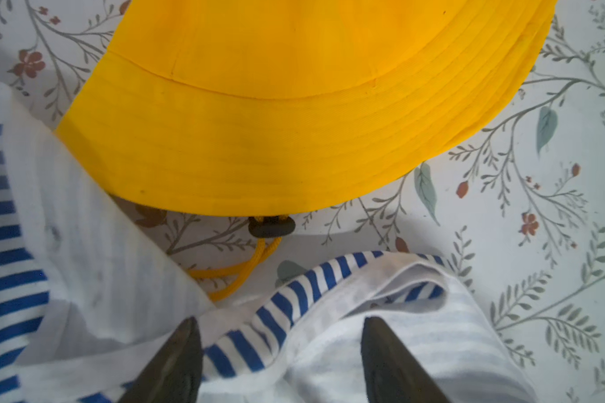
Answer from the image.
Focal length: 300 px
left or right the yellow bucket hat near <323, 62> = right
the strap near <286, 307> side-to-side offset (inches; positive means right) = -0.1
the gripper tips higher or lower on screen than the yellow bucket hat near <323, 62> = lower
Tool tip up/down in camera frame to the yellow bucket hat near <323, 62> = up
